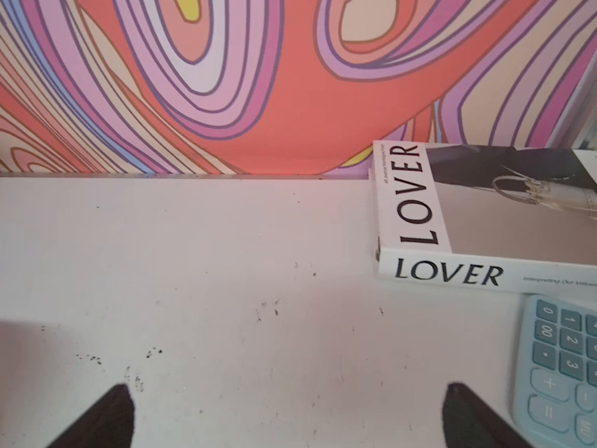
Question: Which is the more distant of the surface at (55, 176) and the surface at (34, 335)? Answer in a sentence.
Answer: The surface at (55, 176) is further.

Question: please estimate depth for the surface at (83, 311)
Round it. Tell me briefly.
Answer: Maybe 32 cm.

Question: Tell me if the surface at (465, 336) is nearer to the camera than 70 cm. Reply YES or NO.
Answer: YES

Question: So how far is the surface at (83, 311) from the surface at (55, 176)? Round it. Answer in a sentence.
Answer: The distance is about 23 cm.

